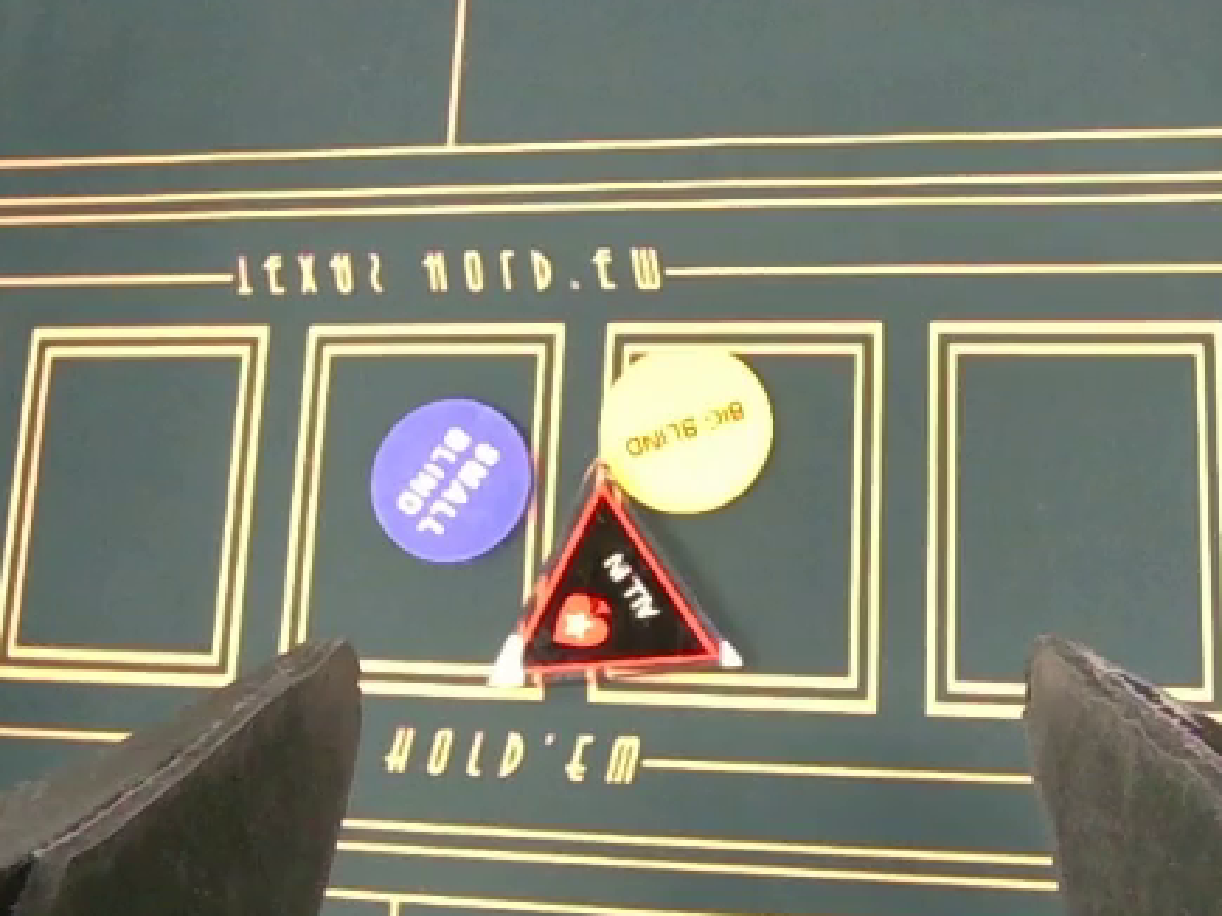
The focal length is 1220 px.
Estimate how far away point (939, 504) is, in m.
0.33
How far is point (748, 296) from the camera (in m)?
0.35
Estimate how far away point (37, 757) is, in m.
0.36
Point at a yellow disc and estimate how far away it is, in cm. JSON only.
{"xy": [686, 417], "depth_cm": 34.2}
